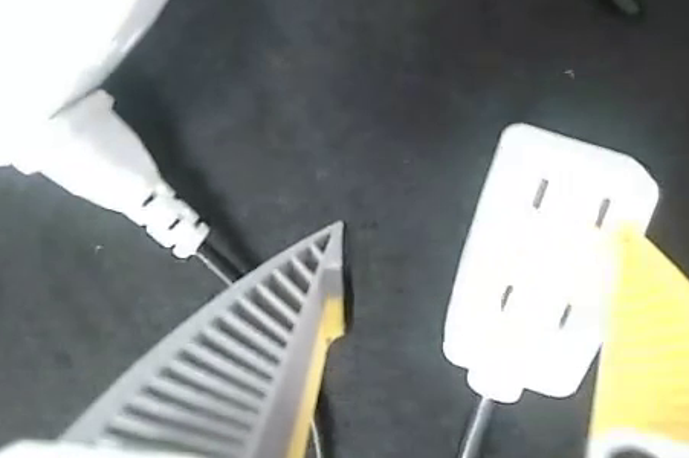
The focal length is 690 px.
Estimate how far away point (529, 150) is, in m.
0.137
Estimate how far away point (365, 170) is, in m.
0.153
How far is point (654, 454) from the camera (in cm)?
7.4
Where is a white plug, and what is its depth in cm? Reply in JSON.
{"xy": [527, 313], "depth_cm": 13.8}
